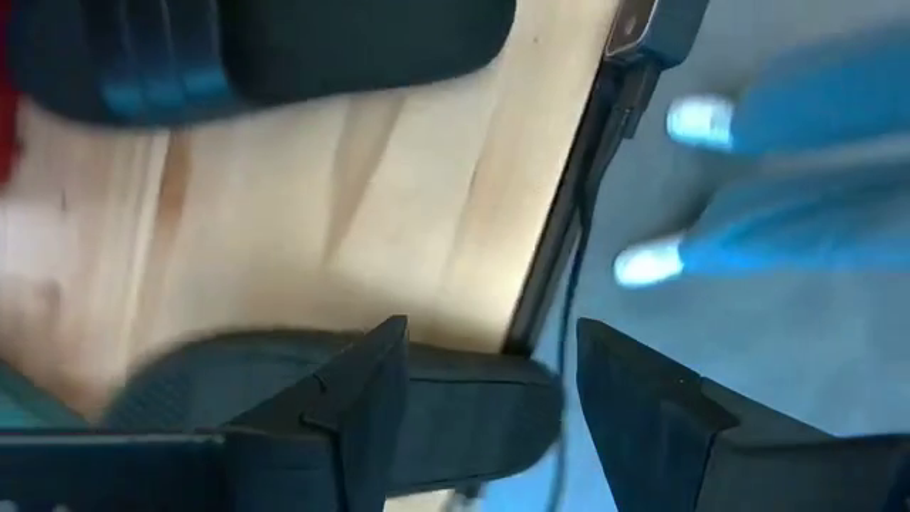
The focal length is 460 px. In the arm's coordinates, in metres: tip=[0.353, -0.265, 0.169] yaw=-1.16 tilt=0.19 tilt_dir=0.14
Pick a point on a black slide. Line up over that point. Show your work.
Black slide: pixel (469, 410)
Going straight down, the gripper lands at: (460, 245)
Offset right in the image ≈ 0.003 m
Offset up in the image ≈ -0.089 m
Image right, in the arm's axes = (cos(yaw), sin(yaw)) = (cos(-1.16), sin(-1.16)) = (0.399, -0.917)
Image up, in the arm's axes = (-sin(yaw), cos(yaw)) = (0.917, 0.399)
Move = offset right · image right + offset up · image up = 0.003 · (0.399, -0.917) + (-0.089) · (0.917, 0.399) = (-0.080, -0.038) m
New position = tip + move = (0.353, -0.265) + (-0.080, -0.038) = (0.273, -0.303) m
Distance to move = √((-0.080)² + (-0.038)²) = 0.089 m
Already lined up (within 0.02 m)? 0.089 ≥ 0.02, so no
